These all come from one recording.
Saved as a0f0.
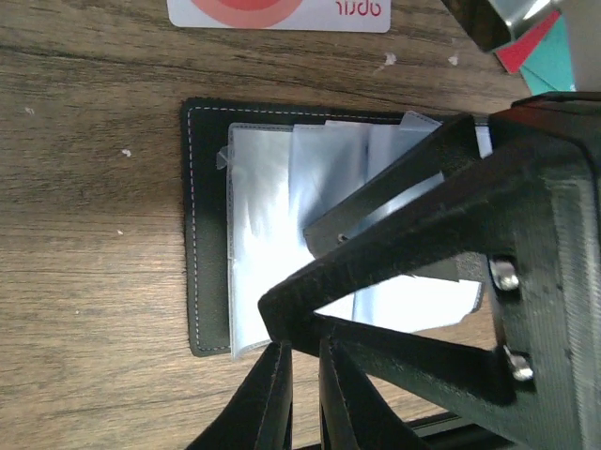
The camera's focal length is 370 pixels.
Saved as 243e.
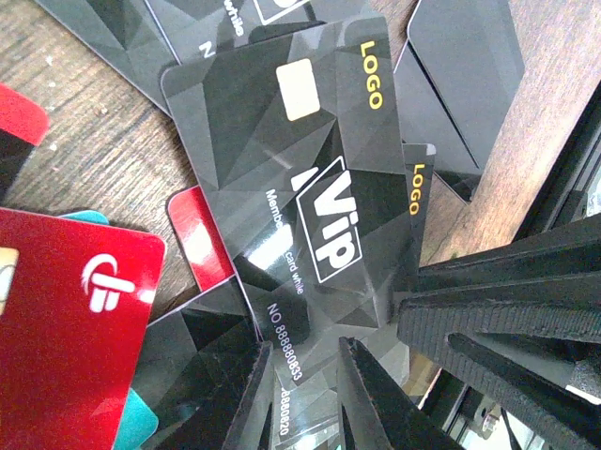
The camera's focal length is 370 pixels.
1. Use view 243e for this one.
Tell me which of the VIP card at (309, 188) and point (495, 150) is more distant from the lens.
Point (495, 150) is the farther one.
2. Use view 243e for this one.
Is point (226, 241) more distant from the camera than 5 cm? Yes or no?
yes
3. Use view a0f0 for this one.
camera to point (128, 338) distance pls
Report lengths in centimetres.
Looks like 14.8 cm.
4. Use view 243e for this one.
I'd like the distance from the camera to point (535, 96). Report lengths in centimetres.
About 19.2 cm from the camera.
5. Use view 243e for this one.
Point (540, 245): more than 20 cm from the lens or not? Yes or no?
no
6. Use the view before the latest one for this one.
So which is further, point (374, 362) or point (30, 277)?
My answer is point (30, 277).
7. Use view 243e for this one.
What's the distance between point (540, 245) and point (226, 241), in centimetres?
Looks like 9.3 cm.
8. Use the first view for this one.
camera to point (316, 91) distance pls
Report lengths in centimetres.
Roughly 14.7 cm.
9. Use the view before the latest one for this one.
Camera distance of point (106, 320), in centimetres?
The camera is 14.3 cm from point (106, 320).
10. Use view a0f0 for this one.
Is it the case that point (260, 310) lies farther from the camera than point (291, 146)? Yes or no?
no
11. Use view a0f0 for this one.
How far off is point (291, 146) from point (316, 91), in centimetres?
Close to 2.4 cm.
